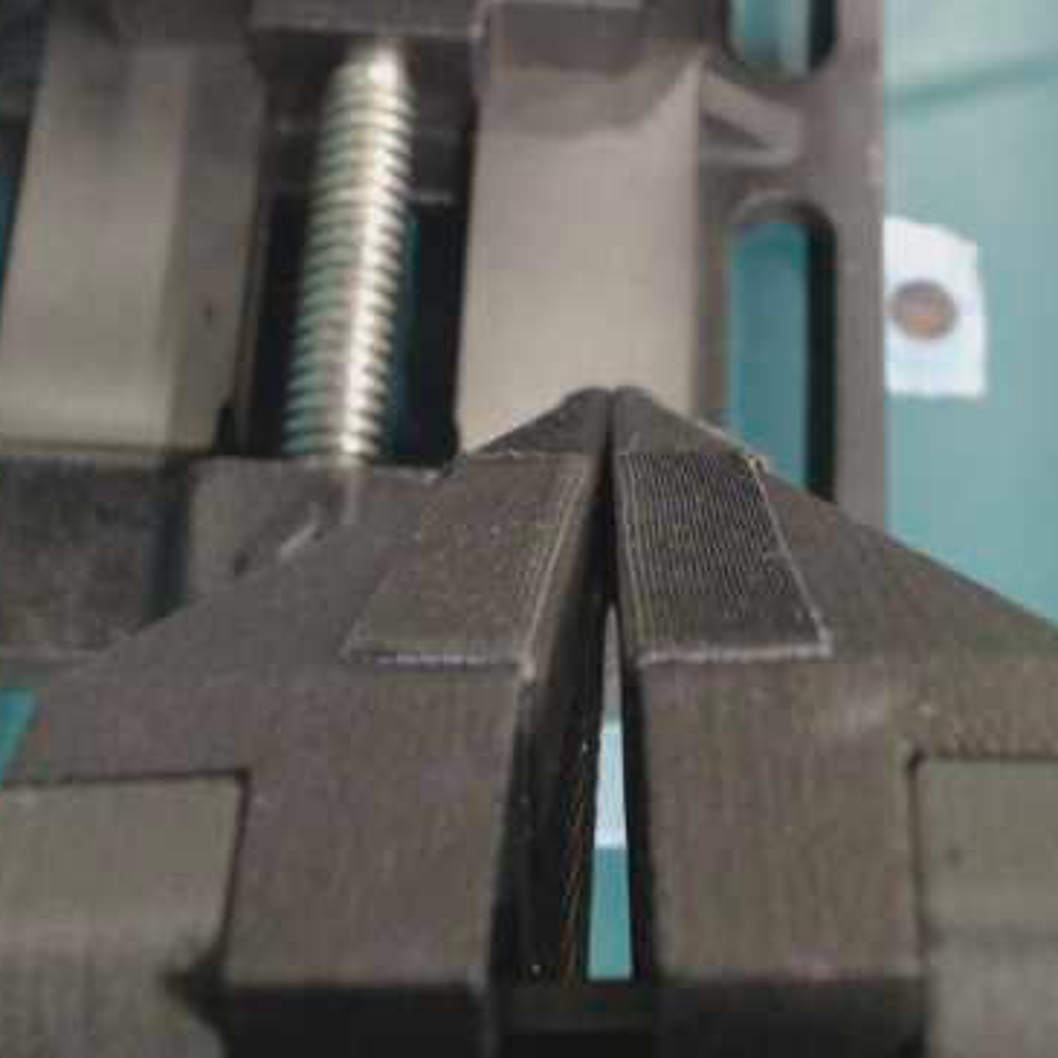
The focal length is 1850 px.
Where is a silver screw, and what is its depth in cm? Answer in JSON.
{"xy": [346, 276], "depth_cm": 24.5}
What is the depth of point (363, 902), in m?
0.08
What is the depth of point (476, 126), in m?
0.27
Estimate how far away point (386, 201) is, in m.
0.25
